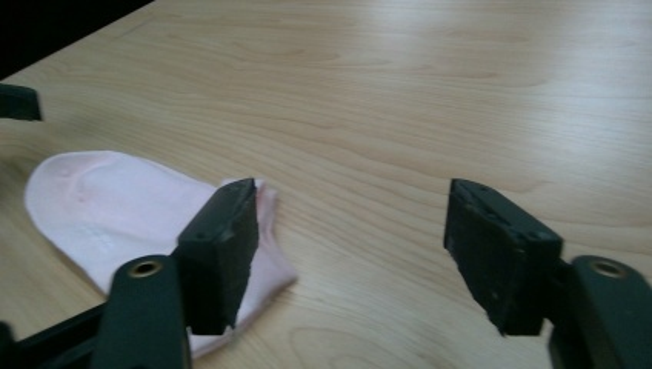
The surface at (525,288) or the sock at (116,208), farther from camera?
=> the sock at (116,208)
Compute the depth difference, the surface at (335,62) minus the surface at (328,223).
=> 0.120 meters
Estimate how far from the lens the surface at (406,23) is.
=> 0.329 meters
distance camera the surface at (334,179)
=> 0.203 meters
